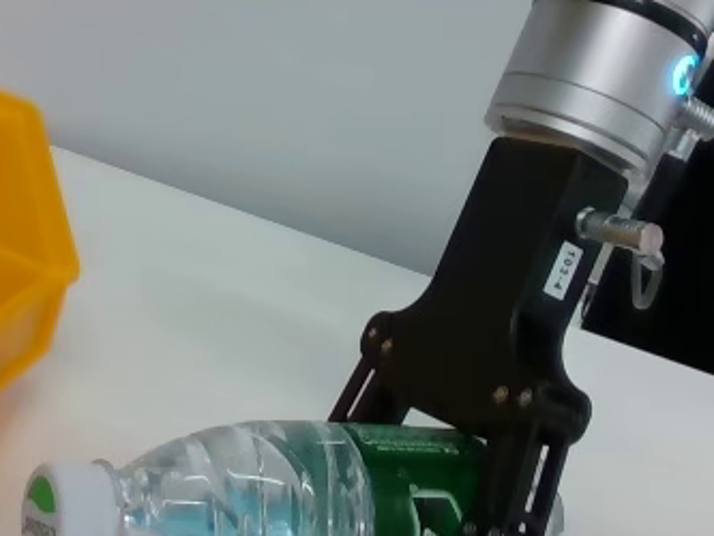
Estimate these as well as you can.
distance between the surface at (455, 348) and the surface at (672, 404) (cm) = 40.2
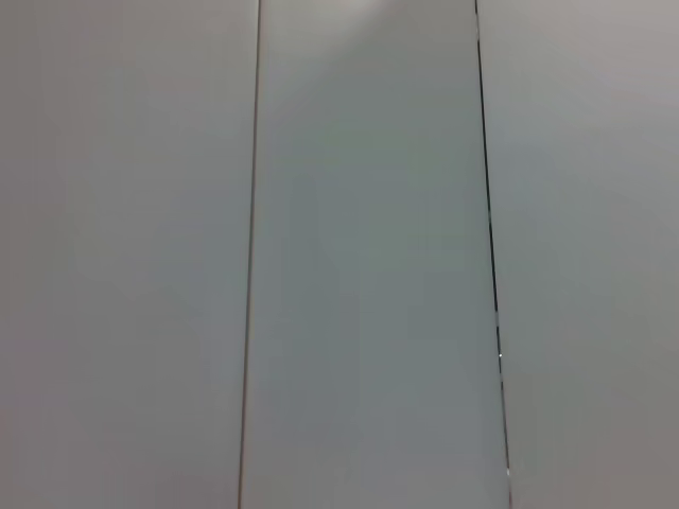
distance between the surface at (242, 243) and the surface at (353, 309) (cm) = 14.2
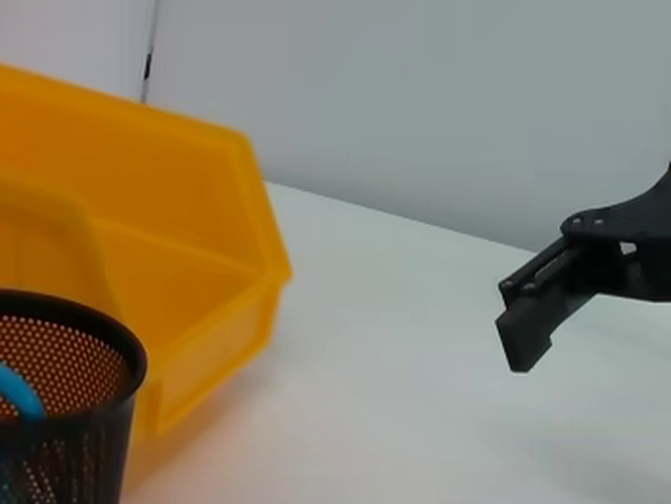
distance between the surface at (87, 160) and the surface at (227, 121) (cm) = 34.6
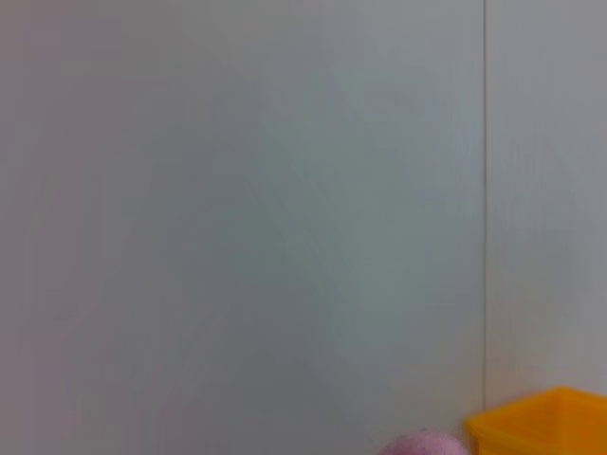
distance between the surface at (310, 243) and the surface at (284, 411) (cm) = 11.2
